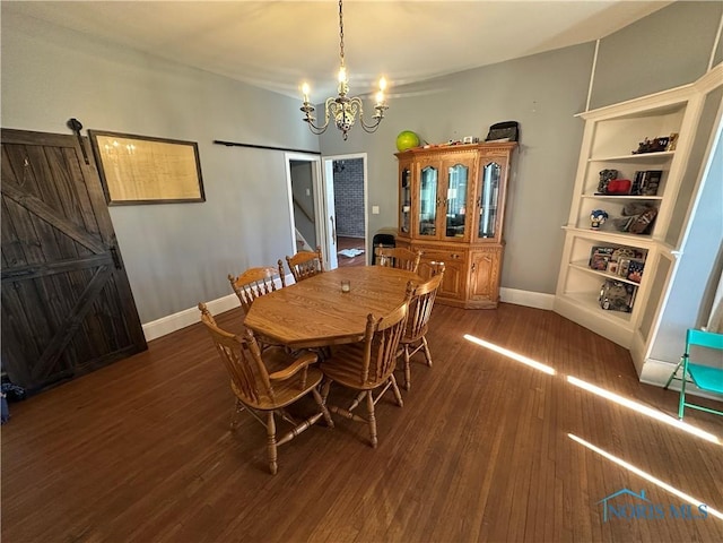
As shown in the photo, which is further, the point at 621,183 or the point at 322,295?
the point at 621,183

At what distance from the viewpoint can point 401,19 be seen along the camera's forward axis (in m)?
2.35

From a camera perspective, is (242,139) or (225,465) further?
(242,139)

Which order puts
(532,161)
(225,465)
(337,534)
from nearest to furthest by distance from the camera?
(337,534)
(225,465)
(532,161)

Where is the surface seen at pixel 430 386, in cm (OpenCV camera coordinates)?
(56, 93, 234)

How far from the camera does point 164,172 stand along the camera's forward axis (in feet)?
10.1

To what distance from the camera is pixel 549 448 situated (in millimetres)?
1762

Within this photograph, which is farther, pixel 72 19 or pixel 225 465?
pixel 72 19

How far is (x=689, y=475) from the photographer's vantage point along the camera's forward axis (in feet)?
5.19

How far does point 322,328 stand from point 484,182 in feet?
9.08

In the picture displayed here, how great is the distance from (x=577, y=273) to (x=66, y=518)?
15.3 feet

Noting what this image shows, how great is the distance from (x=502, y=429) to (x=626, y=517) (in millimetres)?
638

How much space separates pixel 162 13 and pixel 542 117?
12.2ft

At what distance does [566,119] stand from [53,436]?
17.3 feet

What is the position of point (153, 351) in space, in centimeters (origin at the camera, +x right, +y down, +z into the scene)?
(-213, 81, 295)

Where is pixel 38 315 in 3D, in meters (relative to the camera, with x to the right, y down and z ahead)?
(-2.61, 0.35, 2.34)

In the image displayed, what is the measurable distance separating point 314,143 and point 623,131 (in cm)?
398

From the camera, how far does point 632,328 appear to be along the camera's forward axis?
2721 mm

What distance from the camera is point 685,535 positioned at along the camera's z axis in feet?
4.35

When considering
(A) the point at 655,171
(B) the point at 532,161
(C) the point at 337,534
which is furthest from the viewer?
(B) the point at 532,161

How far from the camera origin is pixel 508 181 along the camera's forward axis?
11.7ft

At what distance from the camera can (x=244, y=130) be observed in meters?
3.79

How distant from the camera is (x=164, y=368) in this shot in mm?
2668
